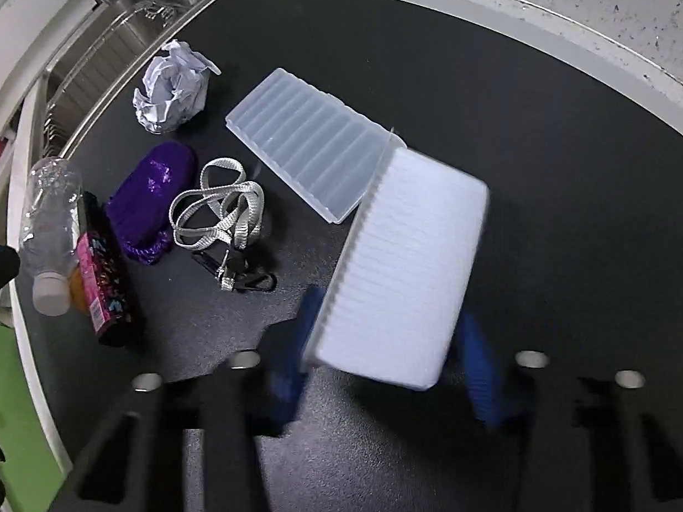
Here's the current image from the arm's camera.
Moving the grey lanyard toward the white ribbed plastic tray seen at (407, 273): is that a move to the left or to the right in this view?
Right.
Is the white ribbed plastic tray seen at (407, 273) found to the left or right of the paper ball in this wrist-cam image?
Right.
Depth from the camera, the paper ball as reference: is the white ribbed plastic tray seen at (407, 273) farther or closer?
Closer.
